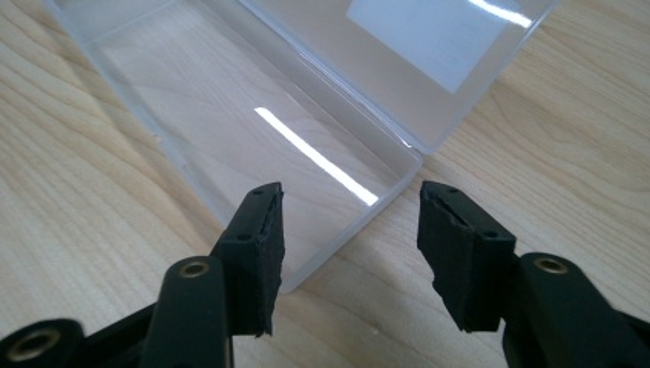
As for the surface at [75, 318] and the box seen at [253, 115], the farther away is the box seen at [253, 115].
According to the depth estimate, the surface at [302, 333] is 11.7 cm from the camera.
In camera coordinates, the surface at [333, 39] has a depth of 18.0 cm.
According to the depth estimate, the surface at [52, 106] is 15.9 cm from the camera.
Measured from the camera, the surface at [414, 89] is 16.5 cm away.
